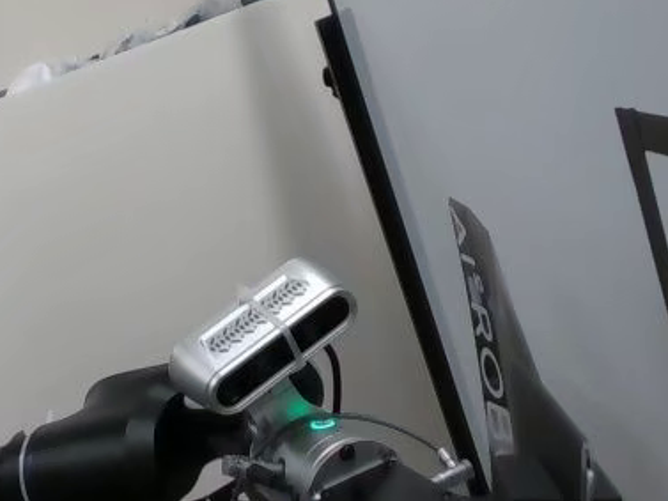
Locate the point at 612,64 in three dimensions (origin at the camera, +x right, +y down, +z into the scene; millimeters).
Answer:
(104, -69, 416)

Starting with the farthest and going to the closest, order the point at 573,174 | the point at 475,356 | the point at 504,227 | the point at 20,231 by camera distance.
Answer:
1. the point at 20,231
2. the point at 475,356
3. the point at 504,227
4. the point at 573,174

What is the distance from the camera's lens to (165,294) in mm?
1056

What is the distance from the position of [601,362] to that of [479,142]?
14.8 centimetres

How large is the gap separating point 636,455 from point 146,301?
0.605 meters

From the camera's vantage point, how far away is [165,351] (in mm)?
1058

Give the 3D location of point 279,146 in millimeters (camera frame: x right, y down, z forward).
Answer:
(-54, -103, 1061)

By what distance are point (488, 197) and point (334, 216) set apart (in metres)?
0.427

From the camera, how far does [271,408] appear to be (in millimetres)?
574

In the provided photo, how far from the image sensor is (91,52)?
1.188m

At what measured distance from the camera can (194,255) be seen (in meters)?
1.058

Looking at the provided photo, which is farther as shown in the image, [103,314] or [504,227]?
[103,314]

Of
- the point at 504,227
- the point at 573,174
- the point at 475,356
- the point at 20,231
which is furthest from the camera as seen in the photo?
the point at 20,231

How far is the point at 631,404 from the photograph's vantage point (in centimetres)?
53.7

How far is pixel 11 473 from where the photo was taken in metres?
0.581

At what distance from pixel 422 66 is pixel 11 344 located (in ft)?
1.822

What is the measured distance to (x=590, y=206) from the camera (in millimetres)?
489

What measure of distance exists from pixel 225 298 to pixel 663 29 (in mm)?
737

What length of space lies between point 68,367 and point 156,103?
275 mm

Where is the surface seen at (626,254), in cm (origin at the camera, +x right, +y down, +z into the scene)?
(12.4, 0.2, 46.8)

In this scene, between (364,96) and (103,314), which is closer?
(364,96)

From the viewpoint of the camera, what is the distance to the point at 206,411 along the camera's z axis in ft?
1.909
